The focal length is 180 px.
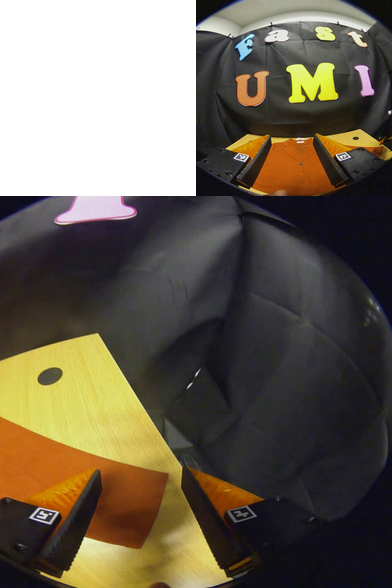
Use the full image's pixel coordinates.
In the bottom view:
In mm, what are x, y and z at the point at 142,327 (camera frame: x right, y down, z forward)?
(-143, -209, 450)

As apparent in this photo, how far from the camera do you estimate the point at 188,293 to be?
1.440 feet

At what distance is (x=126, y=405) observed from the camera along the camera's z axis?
232 mm

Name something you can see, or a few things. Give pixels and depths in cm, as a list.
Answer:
- tabletop [82, 408]: 20.6 cm

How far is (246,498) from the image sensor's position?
3.57 inches

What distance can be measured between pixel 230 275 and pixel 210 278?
0.210 ft

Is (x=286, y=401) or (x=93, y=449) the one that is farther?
(x=286, y=401)

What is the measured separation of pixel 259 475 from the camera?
52.9 cm

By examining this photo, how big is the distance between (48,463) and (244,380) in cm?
52.3

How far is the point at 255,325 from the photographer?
0.442 meters

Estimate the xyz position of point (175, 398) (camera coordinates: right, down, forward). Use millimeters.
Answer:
(-89, 32, 790)

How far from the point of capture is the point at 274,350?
42.8cm

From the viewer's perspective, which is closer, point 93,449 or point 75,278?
point 93,449

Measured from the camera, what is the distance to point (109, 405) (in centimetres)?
22.5

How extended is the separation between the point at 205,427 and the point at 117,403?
0.509 meters

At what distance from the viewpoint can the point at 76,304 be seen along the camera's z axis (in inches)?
11.17

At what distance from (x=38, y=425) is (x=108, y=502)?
0.156 metres

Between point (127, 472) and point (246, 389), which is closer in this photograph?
point (127, 472)
